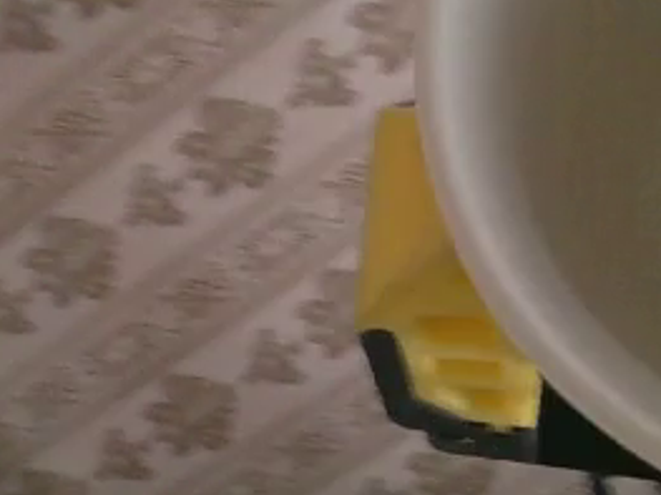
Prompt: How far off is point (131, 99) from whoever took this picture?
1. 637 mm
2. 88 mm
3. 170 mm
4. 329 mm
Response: 1

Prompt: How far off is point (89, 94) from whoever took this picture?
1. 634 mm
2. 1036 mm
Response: 1

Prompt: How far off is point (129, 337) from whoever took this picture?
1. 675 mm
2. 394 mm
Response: 1

